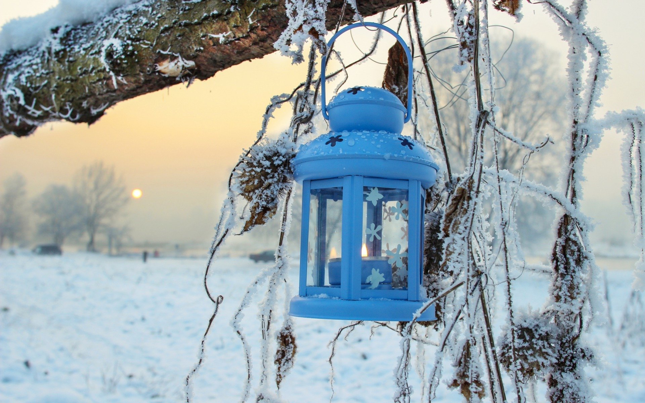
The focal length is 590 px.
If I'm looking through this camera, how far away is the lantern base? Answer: 42 cm.
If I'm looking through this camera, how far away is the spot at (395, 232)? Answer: 46 cm.
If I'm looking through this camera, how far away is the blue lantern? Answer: 45 cm.
